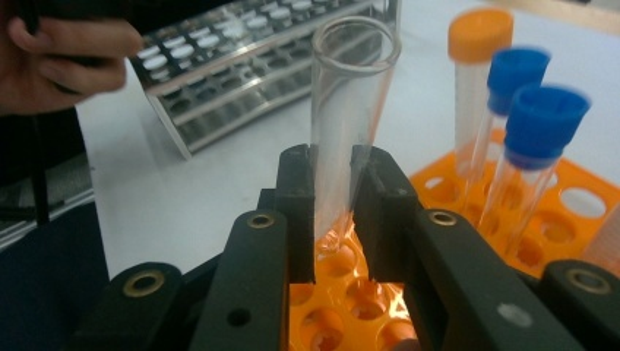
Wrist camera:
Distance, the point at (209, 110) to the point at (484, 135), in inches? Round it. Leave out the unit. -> 9
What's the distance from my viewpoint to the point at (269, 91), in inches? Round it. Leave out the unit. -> 12
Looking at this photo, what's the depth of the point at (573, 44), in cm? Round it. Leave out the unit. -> 32
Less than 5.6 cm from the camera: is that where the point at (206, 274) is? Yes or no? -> no
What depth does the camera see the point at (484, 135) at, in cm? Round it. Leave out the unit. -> 14
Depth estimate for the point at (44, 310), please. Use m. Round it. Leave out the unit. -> 0.25
